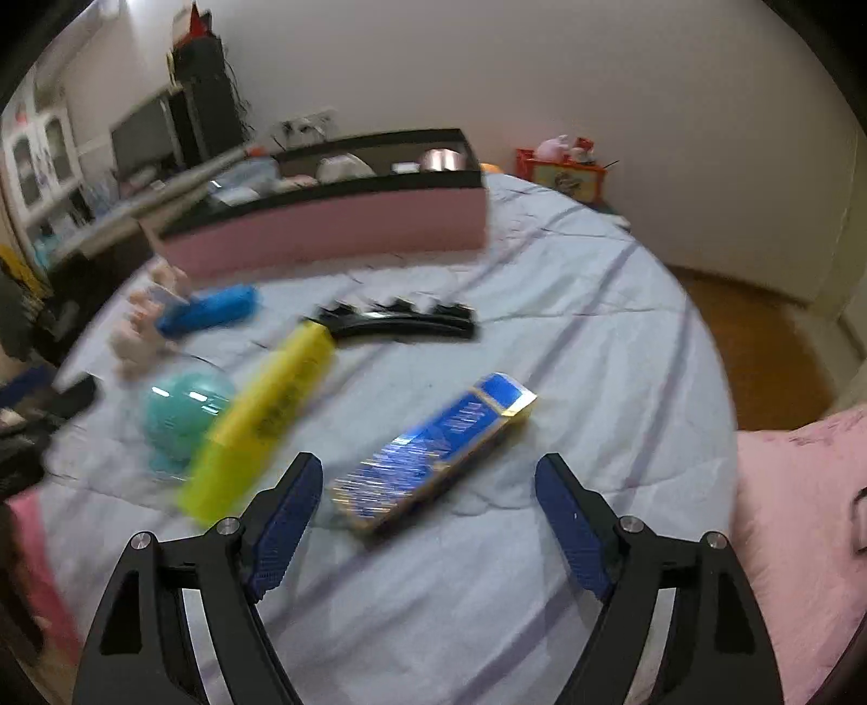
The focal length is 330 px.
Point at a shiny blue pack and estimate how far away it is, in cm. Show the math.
Position in the image: (433, 449)
Endpoints: (416, 427), (450, 476)
Size in pixels = √((450 − 416)² + (476 − 427)²) = 60 px
Actual size ≈ 2.0 cm
Depth = focal length × actual size / size in pixels = 330 × 2.0 / 60 = 11.0 cm
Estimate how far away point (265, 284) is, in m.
0.213
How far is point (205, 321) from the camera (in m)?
0.183
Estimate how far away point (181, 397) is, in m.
0.115
